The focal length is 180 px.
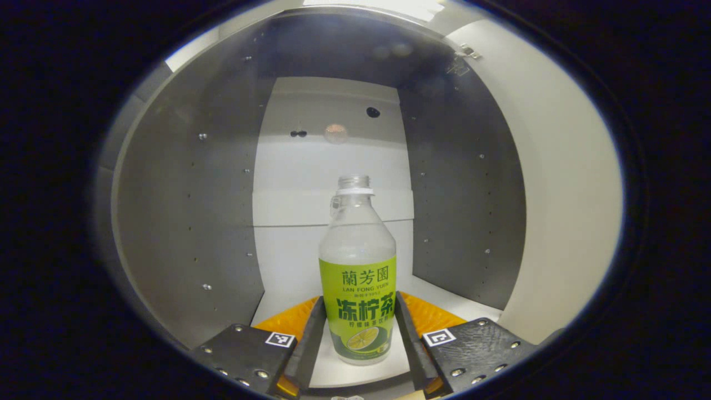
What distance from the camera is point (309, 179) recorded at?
35.7 centimetres

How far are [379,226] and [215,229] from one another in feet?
0.57

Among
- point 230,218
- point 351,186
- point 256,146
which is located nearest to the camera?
point 351,186

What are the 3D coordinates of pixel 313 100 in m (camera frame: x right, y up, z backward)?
(-0.108, 0.294, -0.377)

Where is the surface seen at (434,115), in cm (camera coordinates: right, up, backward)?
(17.4, 21.7, -32.0)

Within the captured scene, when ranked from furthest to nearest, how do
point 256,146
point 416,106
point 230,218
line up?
1. point 416,106
2. point 256,146
3. point 230,218

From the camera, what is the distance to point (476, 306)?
0.20 meters

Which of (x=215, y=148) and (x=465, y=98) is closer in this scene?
(x=215, y=148)

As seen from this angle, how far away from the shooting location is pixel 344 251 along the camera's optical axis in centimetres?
10.3

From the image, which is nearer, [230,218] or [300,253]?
[230,218]

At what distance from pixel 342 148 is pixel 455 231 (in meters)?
0.31

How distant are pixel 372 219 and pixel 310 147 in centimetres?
30.8

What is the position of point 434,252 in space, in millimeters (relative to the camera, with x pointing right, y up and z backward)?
(171, -125, -345)

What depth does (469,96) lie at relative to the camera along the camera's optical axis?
0.704ft

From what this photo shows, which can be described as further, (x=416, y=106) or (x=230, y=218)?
(x=416, y=106)

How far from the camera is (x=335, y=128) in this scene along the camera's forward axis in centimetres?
38.8

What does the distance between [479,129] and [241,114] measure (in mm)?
378

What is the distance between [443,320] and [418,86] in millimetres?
517

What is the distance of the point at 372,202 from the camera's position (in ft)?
1.30

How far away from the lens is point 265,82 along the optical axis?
260 millimetres

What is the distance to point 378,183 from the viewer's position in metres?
0.41

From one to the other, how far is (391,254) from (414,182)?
346mm

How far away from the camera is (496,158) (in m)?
0.20
